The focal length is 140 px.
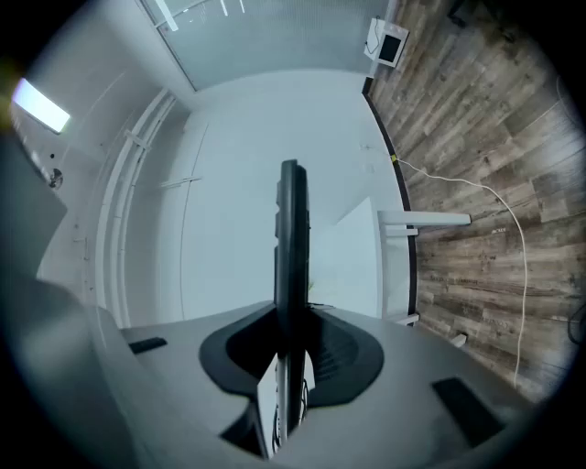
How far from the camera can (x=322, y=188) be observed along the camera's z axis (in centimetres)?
120.3

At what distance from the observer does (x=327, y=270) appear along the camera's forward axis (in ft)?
3.531

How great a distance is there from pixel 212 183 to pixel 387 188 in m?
1.789

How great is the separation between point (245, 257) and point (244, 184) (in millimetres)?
703

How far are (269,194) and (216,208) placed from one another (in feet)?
1.815

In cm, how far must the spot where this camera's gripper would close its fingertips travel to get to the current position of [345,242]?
80.0

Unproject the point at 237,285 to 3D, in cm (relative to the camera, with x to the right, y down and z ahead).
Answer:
(-49.2, 46.0, 111.7)

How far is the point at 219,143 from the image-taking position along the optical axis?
1.402 meters

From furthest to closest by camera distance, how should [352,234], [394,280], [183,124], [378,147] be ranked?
[183,124]
[378,147]
[394,280]
[352,234]

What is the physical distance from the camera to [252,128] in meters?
1.395

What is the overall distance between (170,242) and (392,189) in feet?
7.908

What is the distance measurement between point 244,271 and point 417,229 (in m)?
1.590

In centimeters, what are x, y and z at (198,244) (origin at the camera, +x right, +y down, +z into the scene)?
(-94.6, 11.2, 120.7)

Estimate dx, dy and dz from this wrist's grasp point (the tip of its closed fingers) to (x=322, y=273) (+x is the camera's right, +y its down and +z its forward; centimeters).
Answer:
(23.9, 27.4, 96.9)

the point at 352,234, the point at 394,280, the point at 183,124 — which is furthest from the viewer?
the point at 183,124

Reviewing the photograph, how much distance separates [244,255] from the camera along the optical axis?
115.6 centimetres

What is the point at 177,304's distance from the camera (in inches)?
43.97

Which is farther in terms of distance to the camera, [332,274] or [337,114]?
[337,114]

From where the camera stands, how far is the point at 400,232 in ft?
3.383

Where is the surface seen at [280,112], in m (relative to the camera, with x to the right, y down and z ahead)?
(-0.168, -1.525, 1.416)

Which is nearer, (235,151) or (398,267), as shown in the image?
(398,267)

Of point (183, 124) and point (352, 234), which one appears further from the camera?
point (183, 124)

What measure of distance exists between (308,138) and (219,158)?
1019 mm

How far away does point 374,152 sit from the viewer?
4.090 feet

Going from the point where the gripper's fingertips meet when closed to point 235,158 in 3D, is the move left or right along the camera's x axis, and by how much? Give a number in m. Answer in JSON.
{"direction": "left", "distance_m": 0.624}

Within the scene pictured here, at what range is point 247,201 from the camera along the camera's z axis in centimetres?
123.5

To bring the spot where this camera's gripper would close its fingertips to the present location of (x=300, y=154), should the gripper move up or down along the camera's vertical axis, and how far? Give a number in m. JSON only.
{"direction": "up", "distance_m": 0.843}
